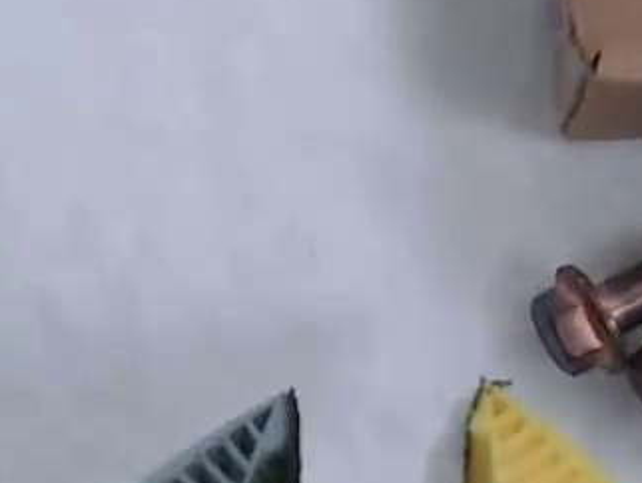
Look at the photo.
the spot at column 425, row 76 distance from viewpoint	0.17 metres.
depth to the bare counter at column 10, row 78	0.18 metres.
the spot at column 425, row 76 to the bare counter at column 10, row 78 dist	0.08 metres.
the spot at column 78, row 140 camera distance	0.18 metres.
